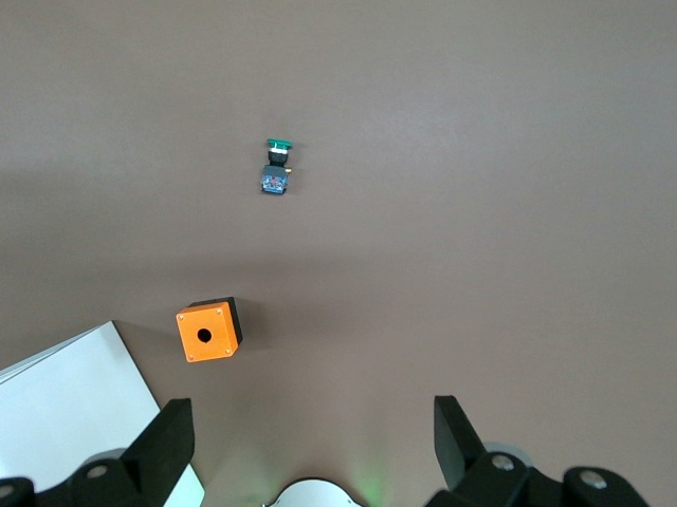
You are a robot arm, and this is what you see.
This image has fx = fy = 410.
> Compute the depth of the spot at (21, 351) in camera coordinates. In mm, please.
693
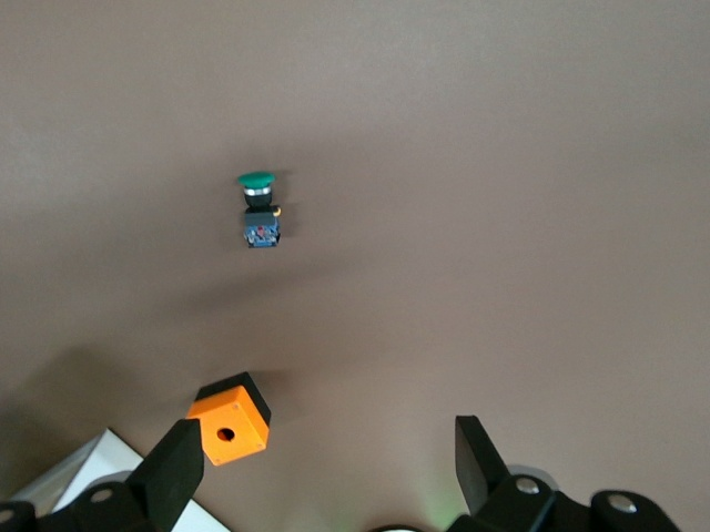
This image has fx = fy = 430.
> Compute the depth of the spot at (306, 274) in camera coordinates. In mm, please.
521
